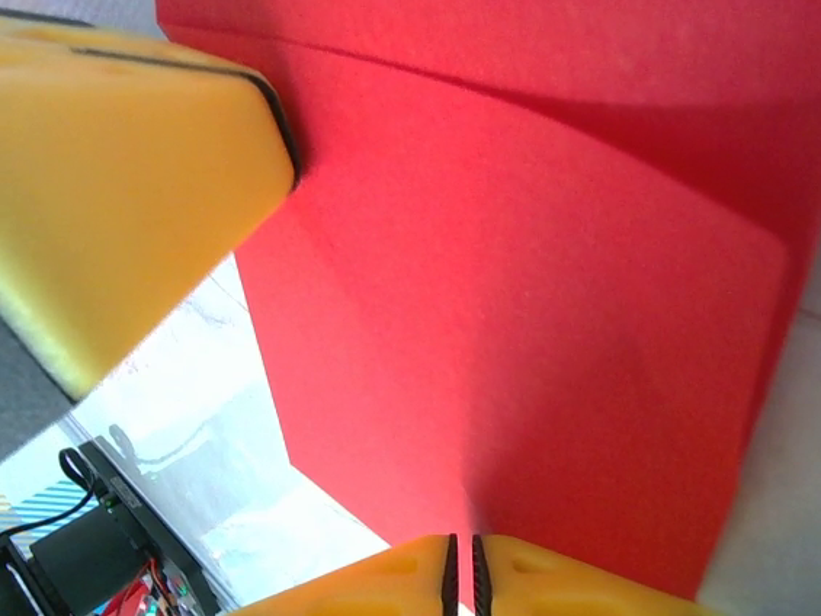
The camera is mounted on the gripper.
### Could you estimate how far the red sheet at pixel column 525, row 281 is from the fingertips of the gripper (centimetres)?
The fingertips are 5.4 centimetres from the red sheet at pixel column 525, row 281.

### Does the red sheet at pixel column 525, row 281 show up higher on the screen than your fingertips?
Yes.

